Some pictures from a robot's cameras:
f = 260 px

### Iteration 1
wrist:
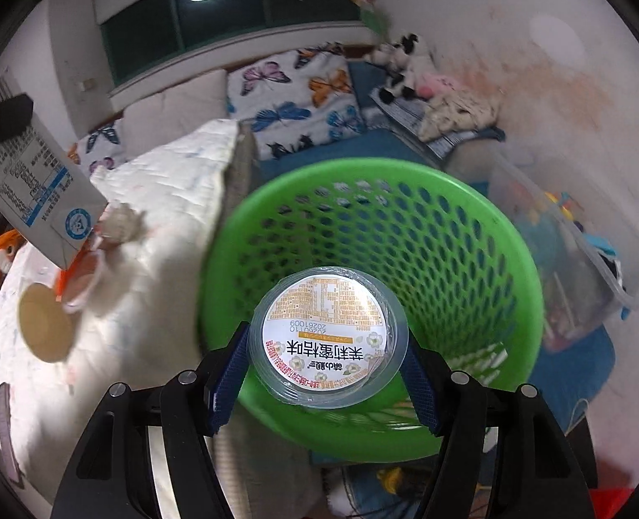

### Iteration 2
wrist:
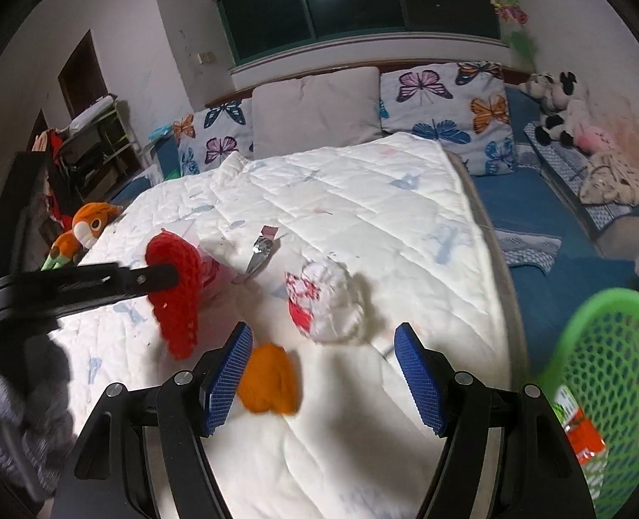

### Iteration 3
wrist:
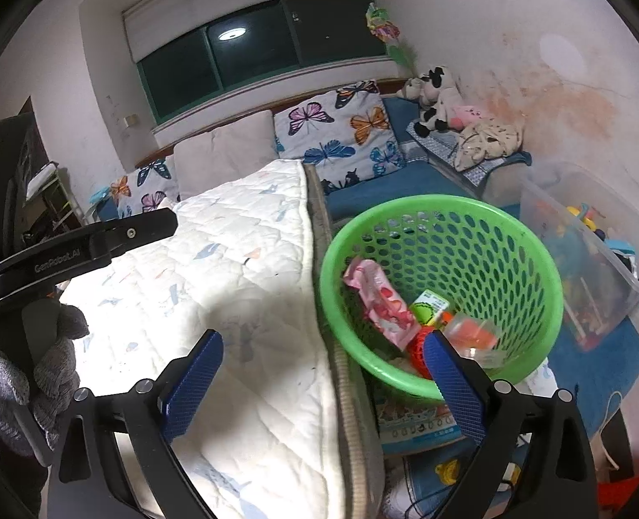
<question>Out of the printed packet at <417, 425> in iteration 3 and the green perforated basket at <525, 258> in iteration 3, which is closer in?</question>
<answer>The green perforated basket.</answer>
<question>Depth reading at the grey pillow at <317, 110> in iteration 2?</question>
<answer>0.909 m.</answer>
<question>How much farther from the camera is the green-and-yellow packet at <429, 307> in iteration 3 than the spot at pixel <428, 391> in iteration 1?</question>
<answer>0.307 m.</answer>
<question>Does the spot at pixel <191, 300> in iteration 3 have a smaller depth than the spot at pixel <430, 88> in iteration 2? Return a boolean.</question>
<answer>True</answer>
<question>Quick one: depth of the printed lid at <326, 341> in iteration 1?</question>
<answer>0.103 m.</answer>
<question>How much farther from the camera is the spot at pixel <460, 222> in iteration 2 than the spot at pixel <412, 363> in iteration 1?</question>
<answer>0.145 m.</answer>
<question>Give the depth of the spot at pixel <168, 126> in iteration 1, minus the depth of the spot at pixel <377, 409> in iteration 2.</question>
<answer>0.761 m.</answer>
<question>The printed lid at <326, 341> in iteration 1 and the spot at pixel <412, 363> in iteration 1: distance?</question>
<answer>0.036 m.</answer>
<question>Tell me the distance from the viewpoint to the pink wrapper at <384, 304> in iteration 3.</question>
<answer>0.310 m.</answer>
